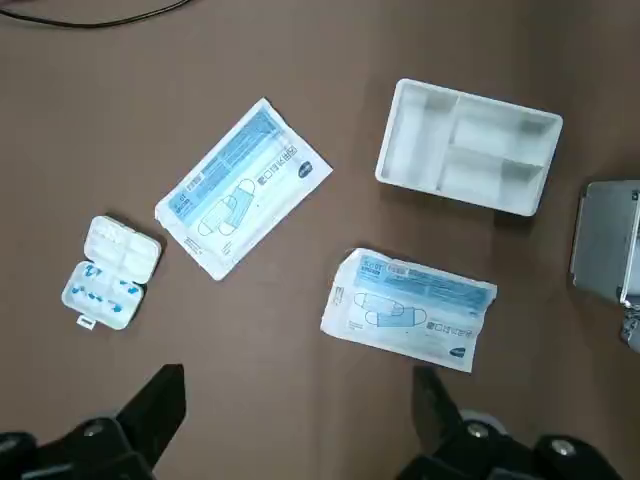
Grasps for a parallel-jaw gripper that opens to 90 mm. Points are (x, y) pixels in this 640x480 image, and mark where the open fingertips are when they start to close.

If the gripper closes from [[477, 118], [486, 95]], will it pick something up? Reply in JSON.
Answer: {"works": true}

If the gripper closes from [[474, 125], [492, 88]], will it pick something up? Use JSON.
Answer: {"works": true}

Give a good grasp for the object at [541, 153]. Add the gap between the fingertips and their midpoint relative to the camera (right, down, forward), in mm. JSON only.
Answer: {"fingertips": [[471, 117], [478, 93]], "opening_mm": 35, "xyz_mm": [221, -201, 554]}

